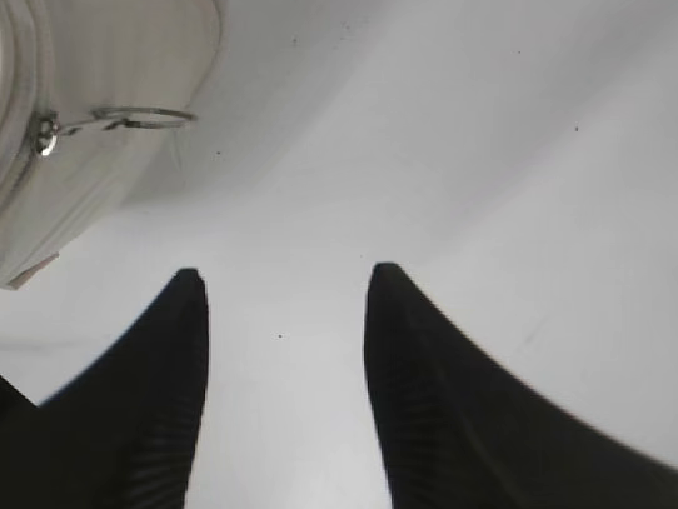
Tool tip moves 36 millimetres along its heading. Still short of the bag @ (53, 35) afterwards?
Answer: Yes
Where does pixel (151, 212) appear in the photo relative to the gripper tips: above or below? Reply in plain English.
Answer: Pixel (151, 212) appears above the gripper tips in the photo.
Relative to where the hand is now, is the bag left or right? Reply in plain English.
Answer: To reach the bag, the hand has to go left.
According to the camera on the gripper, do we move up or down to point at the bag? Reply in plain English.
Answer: In the camera picture, the jaws need to travel toward the bag by going up.
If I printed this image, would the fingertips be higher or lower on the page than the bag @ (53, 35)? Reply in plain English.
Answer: In the image, the fingertips appear lower than the bag @ (53, 35).
